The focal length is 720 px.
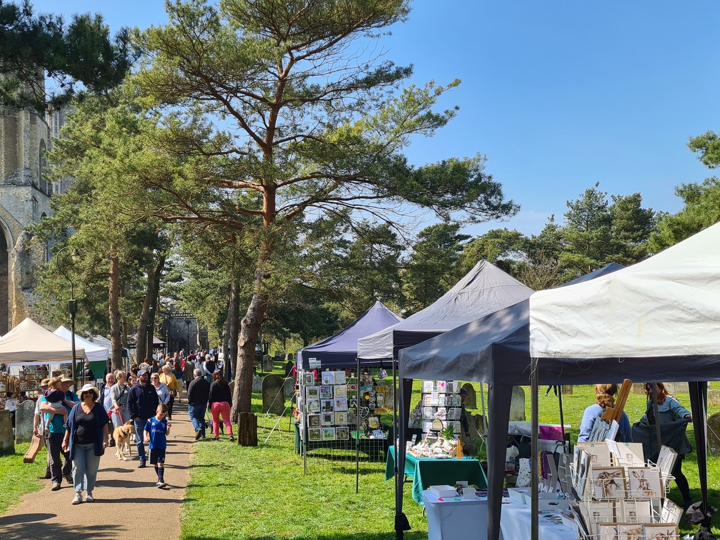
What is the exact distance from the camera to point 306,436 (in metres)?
12.6

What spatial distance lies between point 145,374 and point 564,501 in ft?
27.5

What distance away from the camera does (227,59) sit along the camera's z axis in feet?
48.0

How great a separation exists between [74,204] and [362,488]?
74.8 feet

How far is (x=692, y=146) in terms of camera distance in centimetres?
2204

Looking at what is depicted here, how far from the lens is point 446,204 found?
1644cm

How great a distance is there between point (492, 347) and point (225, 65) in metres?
11.5

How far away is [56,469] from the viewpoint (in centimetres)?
1047

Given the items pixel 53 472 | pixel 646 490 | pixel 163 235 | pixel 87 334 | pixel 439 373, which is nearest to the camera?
pixel 646 490

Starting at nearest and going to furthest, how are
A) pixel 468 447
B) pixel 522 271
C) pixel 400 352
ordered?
pixel 400 352 → pixel 468 447 → pixel 522 271

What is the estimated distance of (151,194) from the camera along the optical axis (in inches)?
639

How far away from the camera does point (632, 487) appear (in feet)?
15.2

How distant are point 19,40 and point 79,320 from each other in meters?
30.4

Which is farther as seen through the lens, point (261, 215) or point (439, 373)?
point (261, 215)

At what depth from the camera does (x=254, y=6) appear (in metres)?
15.1

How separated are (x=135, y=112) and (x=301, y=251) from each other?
10.0 m

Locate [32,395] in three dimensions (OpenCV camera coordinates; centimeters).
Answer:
(-1052, 403, 2223)

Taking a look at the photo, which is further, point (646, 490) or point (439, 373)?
point (439, 373)

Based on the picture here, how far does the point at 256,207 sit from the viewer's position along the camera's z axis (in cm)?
2069

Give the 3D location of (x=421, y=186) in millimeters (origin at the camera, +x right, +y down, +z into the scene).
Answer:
(1307, -1817, 15932)

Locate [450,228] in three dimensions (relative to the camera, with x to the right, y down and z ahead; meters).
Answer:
(5.26, -2.48, 43.71)

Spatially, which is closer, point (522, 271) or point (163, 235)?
point (163, 235)

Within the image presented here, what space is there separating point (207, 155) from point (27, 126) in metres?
45.5
